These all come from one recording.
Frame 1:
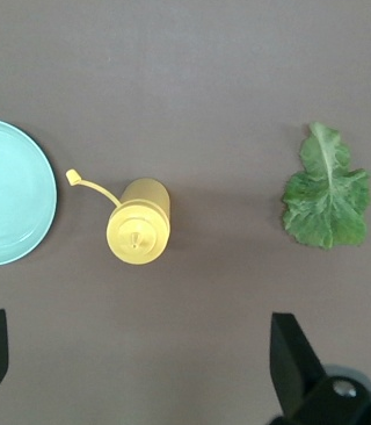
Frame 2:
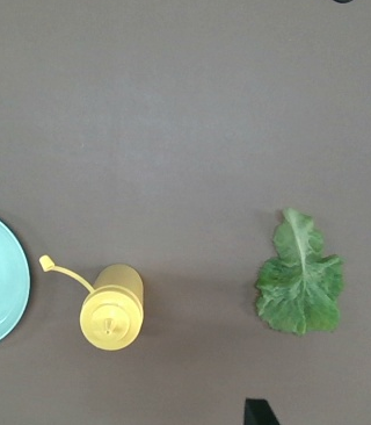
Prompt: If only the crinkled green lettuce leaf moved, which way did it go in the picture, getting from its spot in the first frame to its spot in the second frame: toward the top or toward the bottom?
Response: toward the bottom

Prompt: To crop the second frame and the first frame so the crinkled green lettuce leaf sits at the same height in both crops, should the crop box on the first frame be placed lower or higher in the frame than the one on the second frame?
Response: higher

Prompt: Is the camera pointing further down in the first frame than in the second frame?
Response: yes

